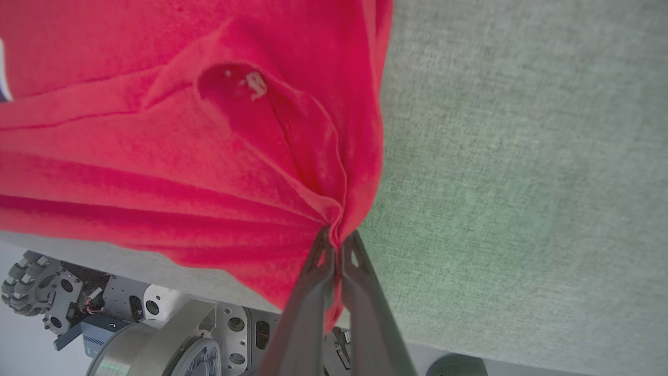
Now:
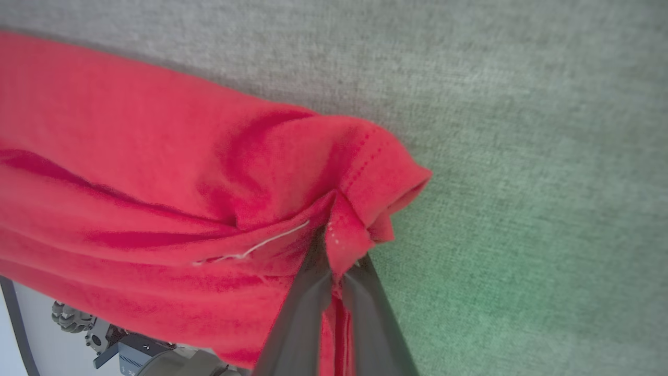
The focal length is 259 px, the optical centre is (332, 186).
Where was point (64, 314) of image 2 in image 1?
[17, 294]
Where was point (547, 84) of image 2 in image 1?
out of view
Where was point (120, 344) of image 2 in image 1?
[83, 324]
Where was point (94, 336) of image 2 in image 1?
[53, 318]
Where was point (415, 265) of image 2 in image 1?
[406, 143]
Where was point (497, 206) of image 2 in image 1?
[485, 69]
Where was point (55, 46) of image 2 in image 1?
out of view
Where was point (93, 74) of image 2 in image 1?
out of view
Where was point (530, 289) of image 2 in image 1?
[514, 162]
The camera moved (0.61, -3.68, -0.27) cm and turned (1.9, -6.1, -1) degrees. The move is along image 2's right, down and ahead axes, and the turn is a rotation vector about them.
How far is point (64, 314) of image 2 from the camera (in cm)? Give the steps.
In image 1: (17, 294)
Lens distortion: too large to triangulate
Estimated depth ≈ 32.9 cm
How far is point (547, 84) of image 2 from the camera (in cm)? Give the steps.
In image 1: out of view, so can't triangulate
Estimated depth ≈ 6.2 cm
